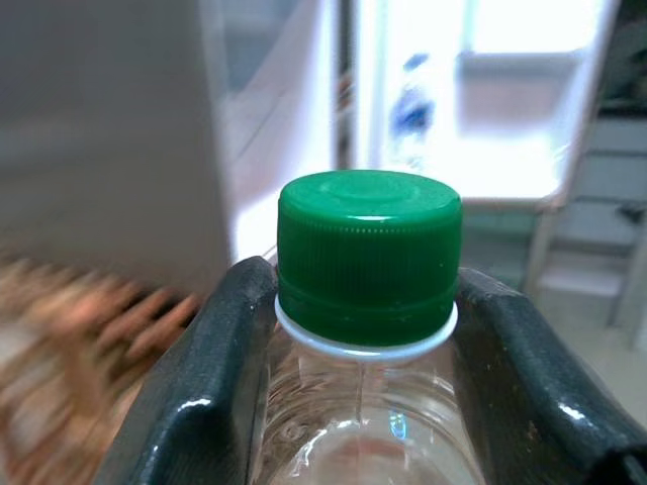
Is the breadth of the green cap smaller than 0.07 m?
Yep.

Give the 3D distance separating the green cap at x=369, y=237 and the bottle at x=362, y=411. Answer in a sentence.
It's about 0.042 m.

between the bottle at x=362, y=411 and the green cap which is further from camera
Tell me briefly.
The bottle.

